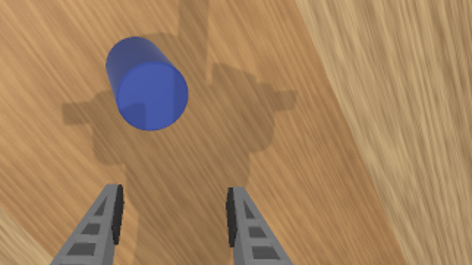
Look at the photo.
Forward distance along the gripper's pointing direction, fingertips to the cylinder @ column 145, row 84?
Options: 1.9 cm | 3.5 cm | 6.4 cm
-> 6.4 cm
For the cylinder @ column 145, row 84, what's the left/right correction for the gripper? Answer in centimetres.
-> left by 1.3 cm
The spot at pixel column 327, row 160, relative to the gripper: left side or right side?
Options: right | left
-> right
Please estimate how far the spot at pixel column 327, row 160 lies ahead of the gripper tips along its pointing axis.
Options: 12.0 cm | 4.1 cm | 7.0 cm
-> 12.0 cm
